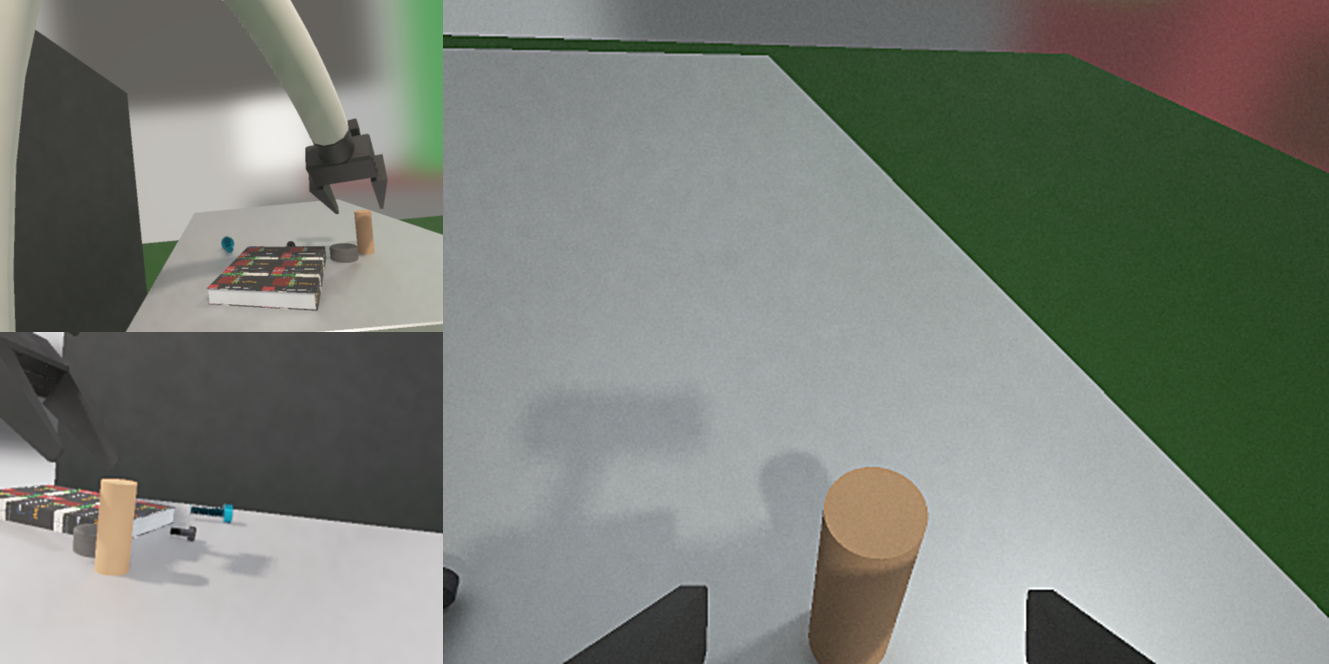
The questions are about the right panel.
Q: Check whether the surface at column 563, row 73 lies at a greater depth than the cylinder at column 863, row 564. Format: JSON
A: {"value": true}
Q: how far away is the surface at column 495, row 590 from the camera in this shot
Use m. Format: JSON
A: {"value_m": 0.215}
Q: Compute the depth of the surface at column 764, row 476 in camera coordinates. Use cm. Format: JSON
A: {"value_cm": 27.0}
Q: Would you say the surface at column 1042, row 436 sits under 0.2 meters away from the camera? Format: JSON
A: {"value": false}
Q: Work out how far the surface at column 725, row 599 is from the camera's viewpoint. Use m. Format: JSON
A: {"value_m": 0.224}
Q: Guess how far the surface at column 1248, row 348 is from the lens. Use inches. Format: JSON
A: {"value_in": 82.9}
